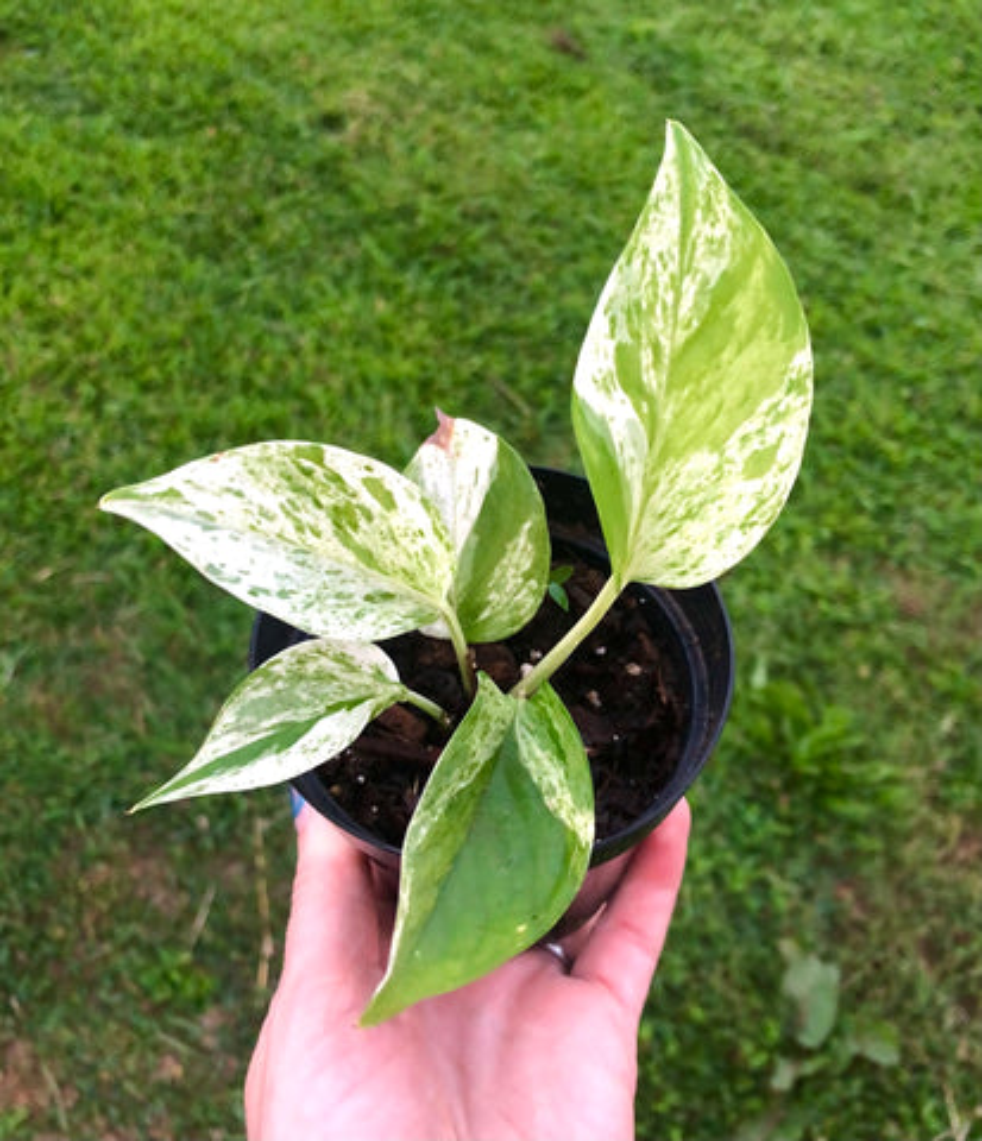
- how far is the black plastic pot at pixel (x=674, y=635) from the green leaf at pixel (x=693, y=381) in real life
Reply in plain English.
- Approximately 97mm.
- Let me know the depth of the spot at pixel (x=619, y=719). Reply in plain English.
- I'd say 376mm.
- Roughly how far is the spot at pixel (x=619, y=719) from the spot at pixel (x=674, y=341) in the actual scene? Reply in plain English.
- 109mm
